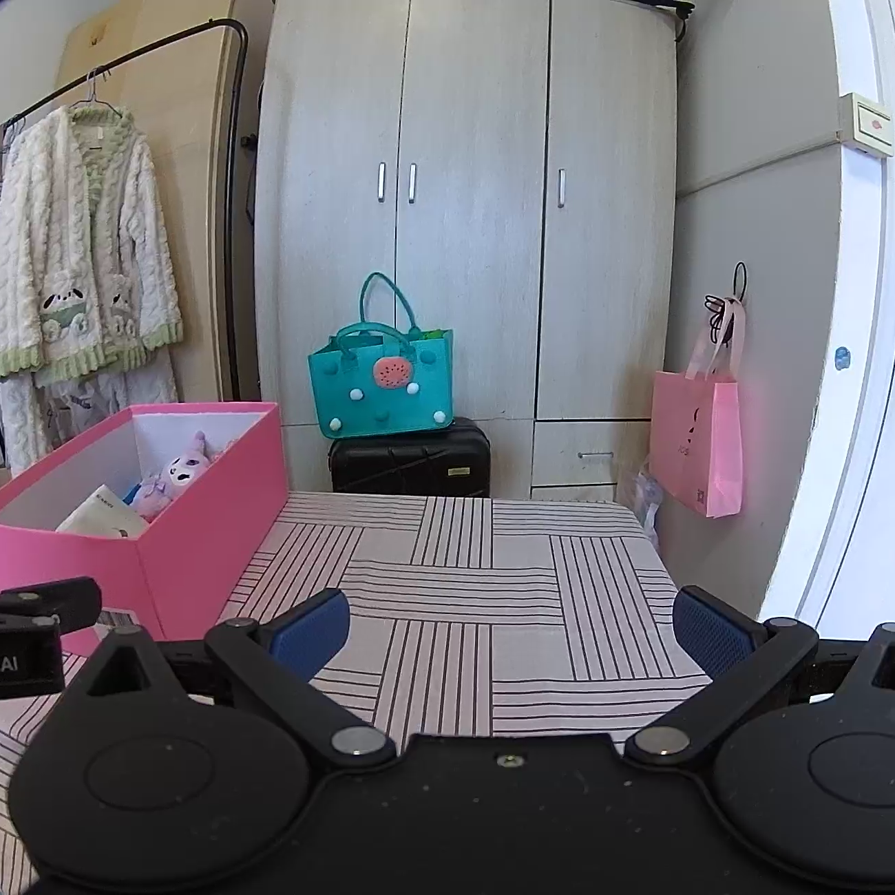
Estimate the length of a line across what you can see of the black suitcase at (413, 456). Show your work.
Real size ≈ 34.9 cm
Opposite edges: (328, 454), (490, 458)
Apparent size = √((490 − 328)² + (458 − 454)²) = 162 px
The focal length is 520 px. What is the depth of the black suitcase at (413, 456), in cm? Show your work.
Distance = focal length × real size / apparent size = 520 × 34.9 / 162 = 112.0 cm
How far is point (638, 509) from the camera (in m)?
1.34
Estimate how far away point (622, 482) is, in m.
1.43
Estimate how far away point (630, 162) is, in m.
1.09
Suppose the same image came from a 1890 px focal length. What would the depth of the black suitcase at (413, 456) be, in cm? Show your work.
Distance = focal length × real size / apparent size = 1890 × 34.9 / 162 = 407.2 cm
